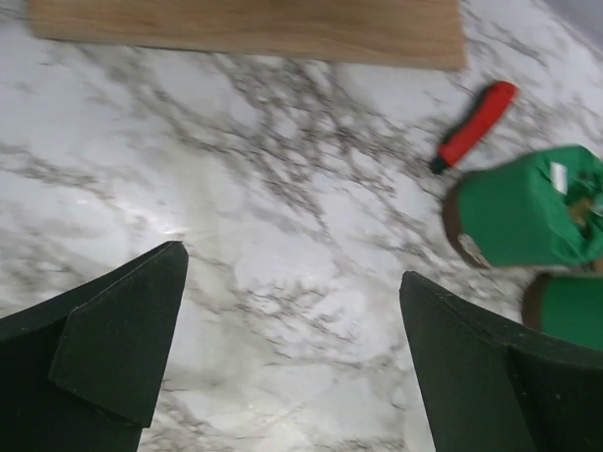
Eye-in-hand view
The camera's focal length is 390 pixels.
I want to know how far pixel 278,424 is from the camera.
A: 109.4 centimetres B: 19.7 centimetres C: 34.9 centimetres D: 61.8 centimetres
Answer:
C
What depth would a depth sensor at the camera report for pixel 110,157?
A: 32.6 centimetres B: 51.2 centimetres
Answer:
A
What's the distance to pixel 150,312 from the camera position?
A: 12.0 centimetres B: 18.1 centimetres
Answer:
A
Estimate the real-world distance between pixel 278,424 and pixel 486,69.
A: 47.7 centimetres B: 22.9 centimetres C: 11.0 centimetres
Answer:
A
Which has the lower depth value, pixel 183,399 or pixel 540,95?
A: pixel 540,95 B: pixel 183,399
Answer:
B
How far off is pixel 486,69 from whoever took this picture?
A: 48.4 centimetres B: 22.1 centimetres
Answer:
A
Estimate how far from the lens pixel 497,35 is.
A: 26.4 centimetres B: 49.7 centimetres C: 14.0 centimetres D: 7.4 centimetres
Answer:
B
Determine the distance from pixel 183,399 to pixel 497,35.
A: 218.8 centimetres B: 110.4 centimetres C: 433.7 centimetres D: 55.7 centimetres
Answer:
D
